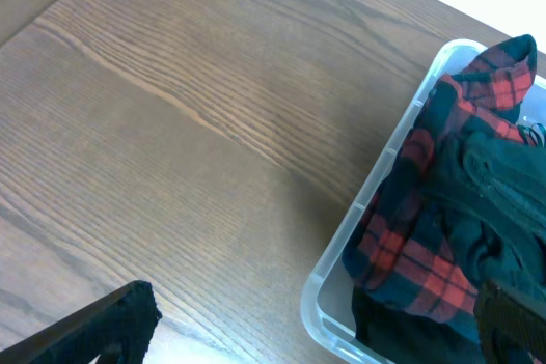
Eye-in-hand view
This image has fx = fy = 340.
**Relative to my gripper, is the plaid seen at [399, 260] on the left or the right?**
right

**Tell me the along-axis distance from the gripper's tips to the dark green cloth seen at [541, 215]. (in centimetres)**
approximately 10.5cm

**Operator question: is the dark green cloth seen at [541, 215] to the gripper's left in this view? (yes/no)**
no

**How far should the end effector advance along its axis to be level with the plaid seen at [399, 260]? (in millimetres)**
approximately 118mm

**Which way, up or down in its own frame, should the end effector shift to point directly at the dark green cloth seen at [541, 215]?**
down

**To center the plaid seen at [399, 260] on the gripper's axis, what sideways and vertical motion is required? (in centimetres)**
6.5cm right and 8.5cm down

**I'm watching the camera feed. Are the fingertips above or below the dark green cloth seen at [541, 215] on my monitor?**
below

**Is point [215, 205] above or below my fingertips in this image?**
above

